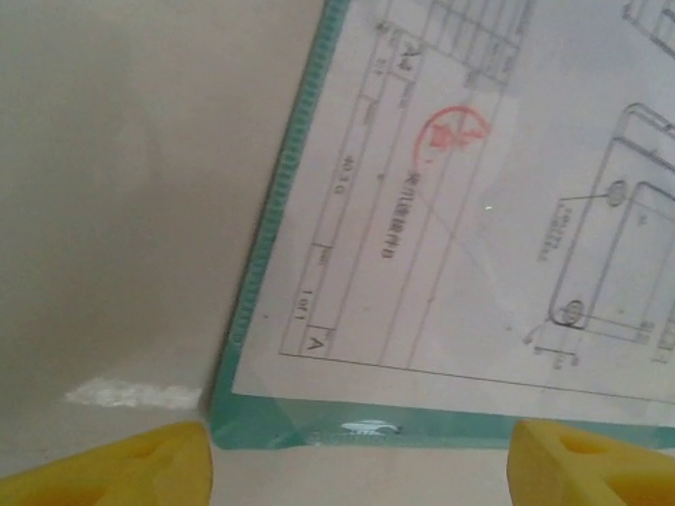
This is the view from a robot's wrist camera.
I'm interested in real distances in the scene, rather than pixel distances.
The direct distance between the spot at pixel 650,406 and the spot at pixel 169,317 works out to 18.8 cm.
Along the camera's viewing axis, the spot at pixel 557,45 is 13.6 cm out.
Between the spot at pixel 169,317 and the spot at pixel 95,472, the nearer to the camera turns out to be the spot at pixel 95,472.
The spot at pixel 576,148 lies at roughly 14.9 cm from the camera.
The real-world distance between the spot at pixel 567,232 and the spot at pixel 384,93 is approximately 7.5 cm.
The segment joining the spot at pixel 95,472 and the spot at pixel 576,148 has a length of 13.9 cm.
